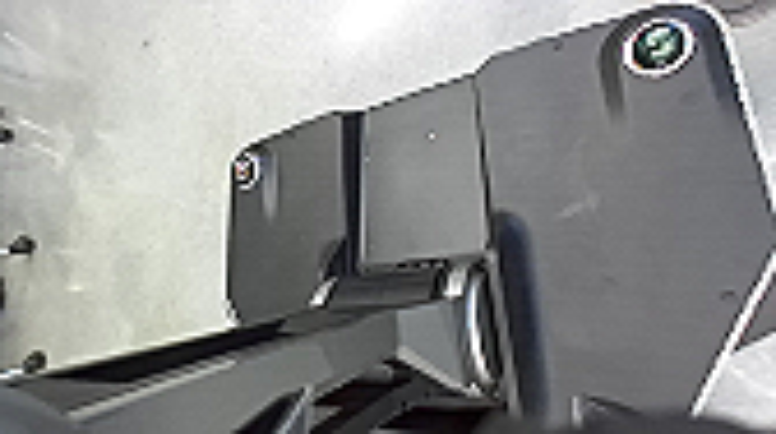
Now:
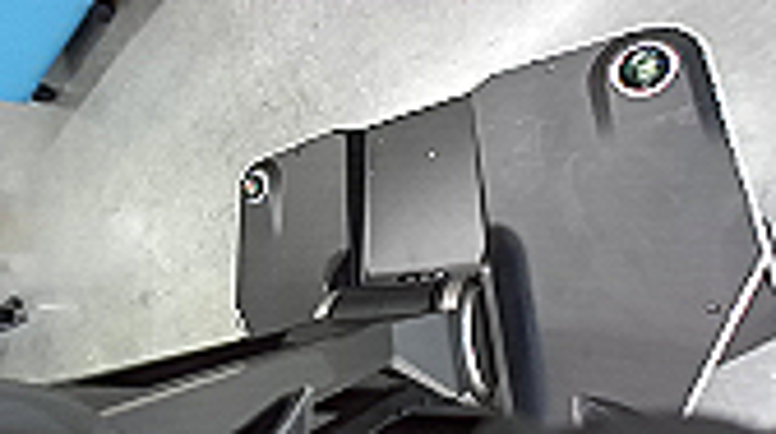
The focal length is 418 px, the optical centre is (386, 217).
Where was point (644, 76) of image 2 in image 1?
[658, 55]
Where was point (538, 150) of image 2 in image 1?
[545, 132]
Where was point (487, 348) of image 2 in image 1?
[491, 336]
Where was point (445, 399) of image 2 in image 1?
[450, 390]
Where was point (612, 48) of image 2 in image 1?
[625, 25]
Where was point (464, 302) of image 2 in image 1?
[469, 288]
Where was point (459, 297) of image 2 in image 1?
[464, 283]
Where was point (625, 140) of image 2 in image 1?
[638, 123]
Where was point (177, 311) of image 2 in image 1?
[165, 300]
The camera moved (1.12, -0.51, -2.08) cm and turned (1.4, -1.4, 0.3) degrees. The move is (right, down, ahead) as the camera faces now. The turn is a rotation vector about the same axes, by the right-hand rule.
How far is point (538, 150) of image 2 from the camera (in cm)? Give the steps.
Same point in image 1: (545, 132)
Lens distortion: small
With the camera's turn undone = (545, 132) rotated by (-1.4, 1.4, -0.3) degrees = (556, 141)
Parallax in x = 556 - 538 = 18 px
Pixels from centre = 556 - 386 = 170 px
Depth = (focal length · move right - pixels from centre · move ahead) / parallax = (418 · 1.12 - 170 · (-2.08)) / 18 = (468.16 - (-353.6)) / 18 = 821.76 / 18 = 45.7 cm
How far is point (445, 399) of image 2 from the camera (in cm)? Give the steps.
Same point in image 1: (450, 390)
Lens distortion: small
With the camera's turn undone = (450, 390) rotated by (-1.4, 1.4, -0.3) degrees = (462, 402)
Parallax in x = 462 - 445 = 17 px
Pixels from centre = 462 - 386 = 76 px
Depth = (focal length · move right - pixels from centre · move ahead) / parallax = (418 · 1.12 - 76 · (-2.08)) / 17 = (468.16 - (-158.08)) / 17 = 626.24 / 17 = 36.8 cm
